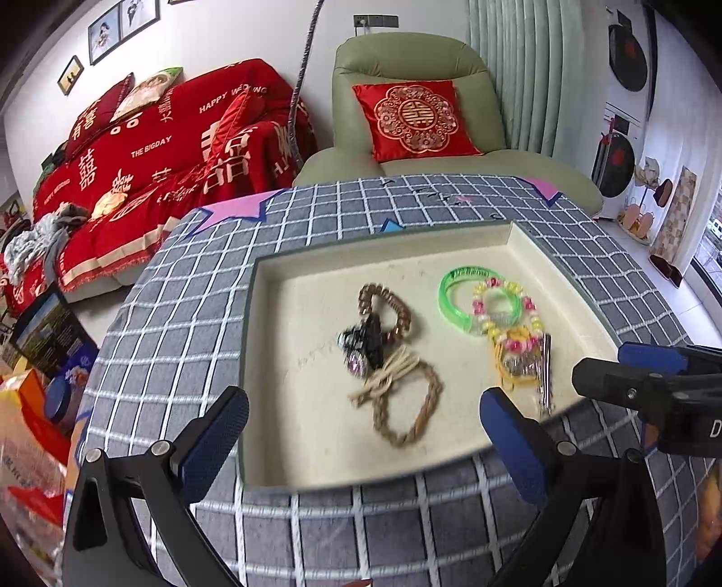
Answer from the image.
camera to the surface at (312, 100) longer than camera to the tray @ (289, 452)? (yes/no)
yes
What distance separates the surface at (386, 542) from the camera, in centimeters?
Approximately 12.0 cm.
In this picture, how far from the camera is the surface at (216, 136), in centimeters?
Roughly 79.7 cm.
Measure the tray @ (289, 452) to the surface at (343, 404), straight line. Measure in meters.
About 0.050 m, straight-line.
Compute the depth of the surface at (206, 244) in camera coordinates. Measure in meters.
I'd say 0.358 m.
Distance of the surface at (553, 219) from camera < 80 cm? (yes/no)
yes
